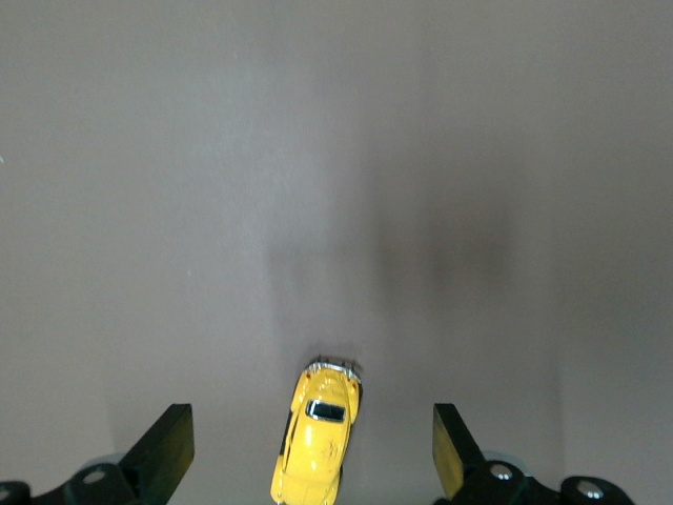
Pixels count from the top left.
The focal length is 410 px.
Prompt: Checking: how far is the yellow beetle car at <328, 391> from my camera right now?
Response: 0.269m

Prompt: Gripper aimed at the yellow beetle car at <328, 391>, within 0.02m?
Response: no

